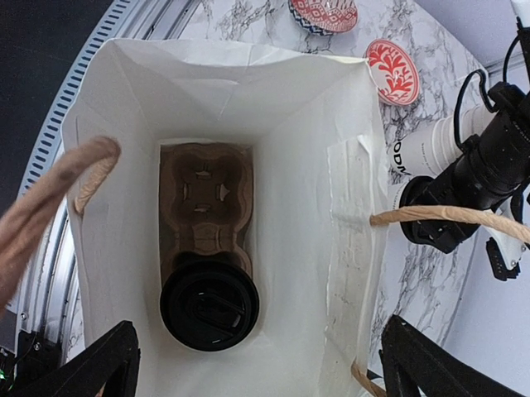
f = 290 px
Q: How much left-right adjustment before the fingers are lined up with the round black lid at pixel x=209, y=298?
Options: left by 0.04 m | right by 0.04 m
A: left by 0.04 m
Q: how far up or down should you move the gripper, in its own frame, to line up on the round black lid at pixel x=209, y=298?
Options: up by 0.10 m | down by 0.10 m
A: down by 0.10 m
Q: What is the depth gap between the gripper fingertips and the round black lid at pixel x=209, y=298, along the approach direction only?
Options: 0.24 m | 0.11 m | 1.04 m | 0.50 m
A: 0.11 m
